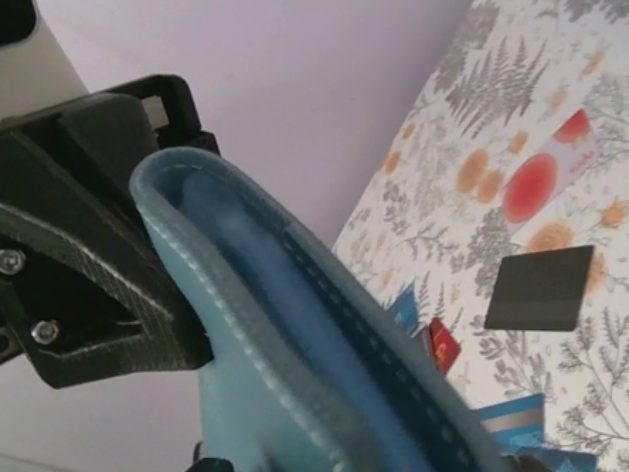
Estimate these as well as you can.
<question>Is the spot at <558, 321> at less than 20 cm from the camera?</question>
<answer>No.</answer>
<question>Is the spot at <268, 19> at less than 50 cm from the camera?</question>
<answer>No.</answer>
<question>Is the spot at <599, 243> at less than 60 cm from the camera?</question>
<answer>Yes.</answer>
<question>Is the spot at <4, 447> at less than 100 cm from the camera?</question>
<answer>Yes.</answer>
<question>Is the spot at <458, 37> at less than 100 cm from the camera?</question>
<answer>Yes.</answer>
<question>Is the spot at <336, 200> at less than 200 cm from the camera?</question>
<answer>Yes.</answer>
